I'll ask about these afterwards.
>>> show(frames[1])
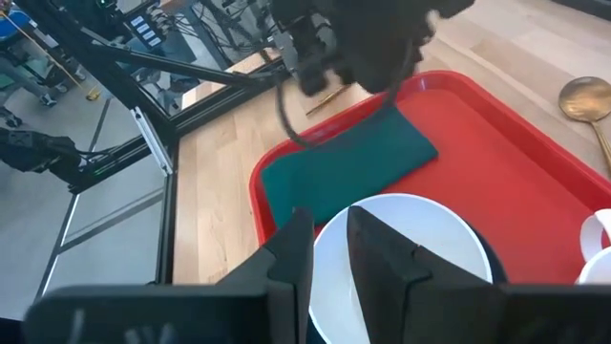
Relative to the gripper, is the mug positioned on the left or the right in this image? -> right
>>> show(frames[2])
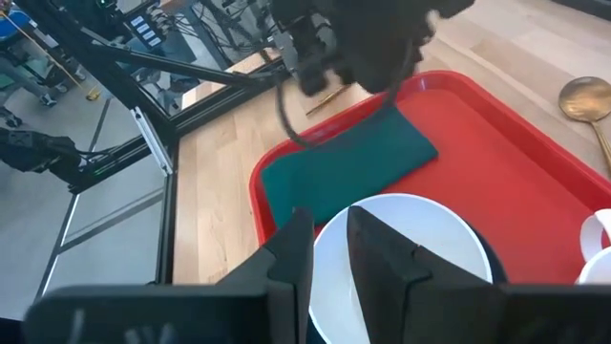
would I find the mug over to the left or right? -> right
